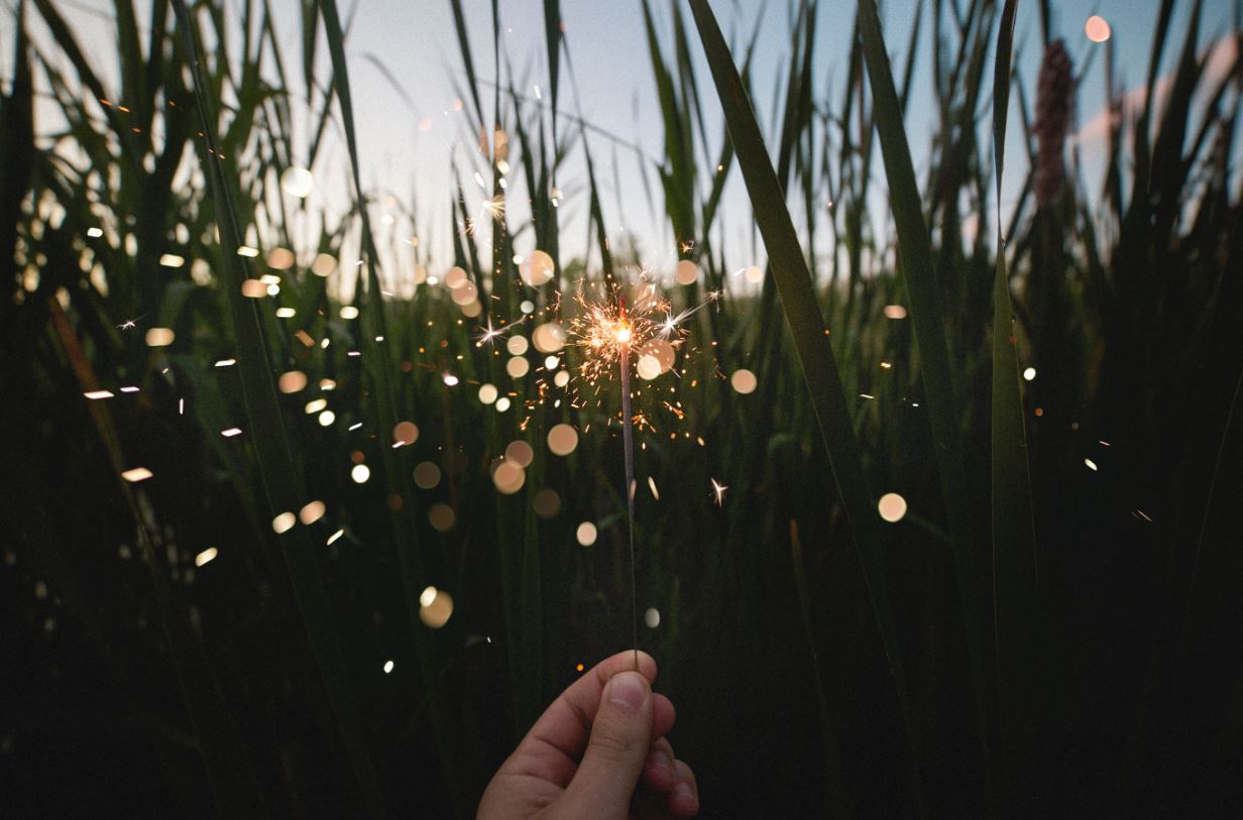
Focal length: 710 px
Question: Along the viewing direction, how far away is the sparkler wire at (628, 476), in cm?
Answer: 35.1 cm

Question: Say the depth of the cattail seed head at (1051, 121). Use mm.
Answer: 685 mm

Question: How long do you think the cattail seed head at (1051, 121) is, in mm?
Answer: 156 mm

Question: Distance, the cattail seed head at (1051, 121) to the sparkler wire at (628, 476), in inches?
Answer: 24.3 in

